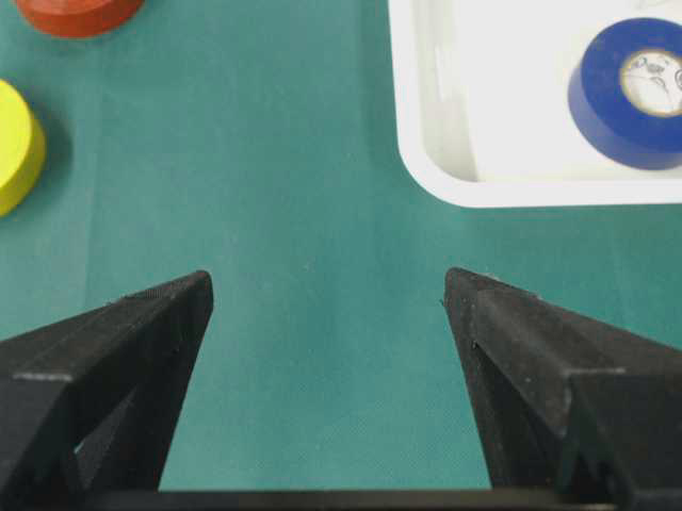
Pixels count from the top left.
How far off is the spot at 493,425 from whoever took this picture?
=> Estimated at 12.3 centimetres.
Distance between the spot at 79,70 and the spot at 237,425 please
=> Best guess: 19.6 centimetres.
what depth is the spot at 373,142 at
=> Close to 33.7 centimetres.
